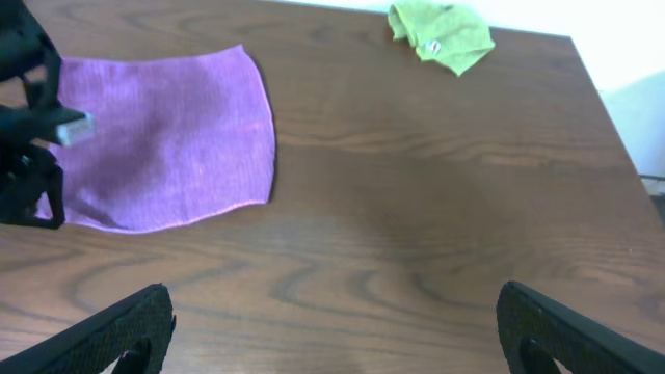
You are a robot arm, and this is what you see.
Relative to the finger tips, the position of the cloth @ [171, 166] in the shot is higher.
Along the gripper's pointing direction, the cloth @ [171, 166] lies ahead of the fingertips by 358 mm.
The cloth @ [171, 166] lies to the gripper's left.
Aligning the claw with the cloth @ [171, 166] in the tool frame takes 219 mm left and 98 mm down.
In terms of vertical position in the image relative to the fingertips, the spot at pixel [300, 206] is further up.
